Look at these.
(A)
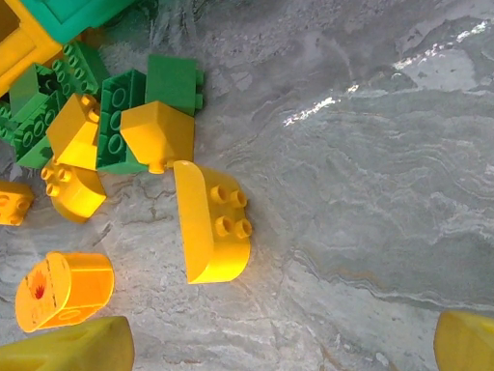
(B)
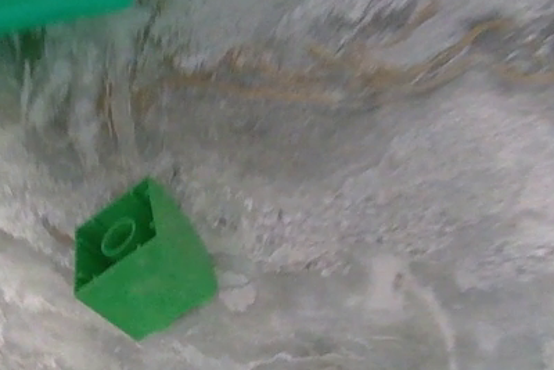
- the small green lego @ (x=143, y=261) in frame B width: 0.04 m.
